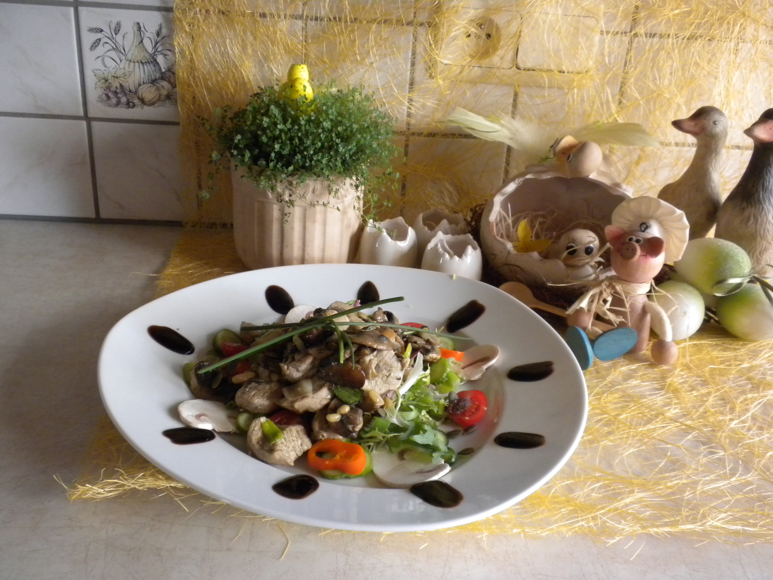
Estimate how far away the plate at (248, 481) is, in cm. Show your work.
Edge pixels: (100, 395), (586, 395)
Actual span ≈ 31.7 cm
Span in pixels = 586 - 100 = 486 px
Focal length ≈ 830 px
Distance = focal length · actual span / span in pixels = 830 · 31.7 / 486 = 54.1 cm
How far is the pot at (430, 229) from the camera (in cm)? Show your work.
Edge pixels: (417, 252), (465, 222)
Actual span ≈ 5.3 cm
Span in pixels = √((465 - 417)² + (252 - 222)²) = 57 px
Distance = focal length · actual span / span in pixels = 830 · 5.3 / 57 = 77.2 cm
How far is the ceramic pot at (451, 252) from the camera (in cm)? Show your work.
Edge pixels: (423, 254), (482, 266)
Actual span ≈ 5.2 cm
Span in pixels = √((482 - 423)² + (266 - 254)²) = 60 px
Distance = focal length · actual span / span in pixels = 830 · 5.2 / 60 = 71.9 cm
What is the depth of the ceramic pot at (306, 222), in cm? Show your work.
Edge pixels: (232, 222), (362, 222)
Actual span ≈ 11.8 cm
Span in pixels = 362 - 232 = 130 px
Distance = focal length · actual span / span in pixels = 830 · 11.8 / 130 = 75.3 cm
